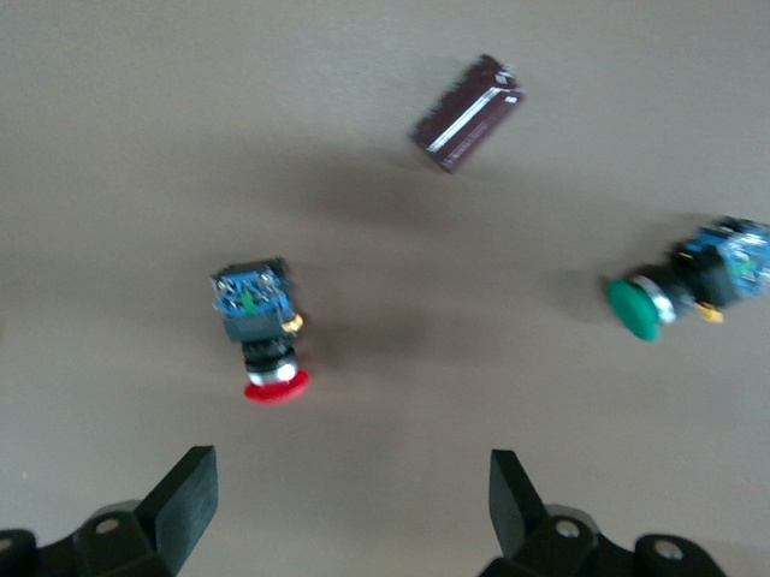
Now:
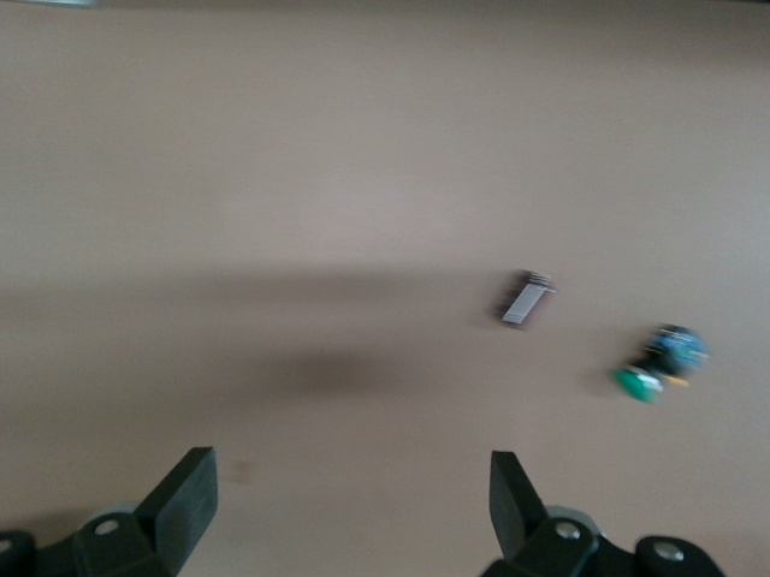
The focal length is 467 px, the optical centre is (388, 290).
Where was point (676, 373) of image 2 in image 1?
[709, 300]
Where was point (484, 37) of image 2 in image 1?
out of view
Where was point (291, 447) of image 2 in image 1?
[57, 305]
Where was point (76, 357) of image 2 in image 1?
out of view
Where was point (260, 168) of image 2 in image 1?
out of view
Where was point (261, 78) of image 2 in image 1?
out of view
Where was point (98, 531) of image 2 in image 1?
on the gripper
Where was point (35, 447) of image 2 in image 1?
out of view
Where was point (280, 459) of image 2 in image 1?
[42, 320]
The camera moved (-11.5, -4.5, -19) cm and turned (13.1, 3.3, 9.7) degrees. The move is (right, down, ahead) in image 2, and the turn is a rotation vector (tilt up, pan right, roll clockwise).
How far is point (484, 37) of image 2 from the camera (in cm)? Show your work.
Match in image 1: out of view, so can't triangulate
Estimated depth ≈ 42.2 cm
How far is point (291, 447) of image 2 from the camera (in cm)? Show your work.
Match in image 1: (57, 305)
Lens distortion: small
Corrected for the turn = (57, 305) rotated by (-13.1, -3.3, -9.7) degrees = (14, 482)
Shift in x = 14 - 291 = -277 px
Pixels from centre = 14 - 388 = -374 px
Depth = (focal length × move right - pixels from centre × move ahead) / shift = (467 × (-11.5) - (-374) × (-19)) / (-277) = (-5370.5 - 7106) / (-277) = -12476.5 / (-277) = 45.0 cm
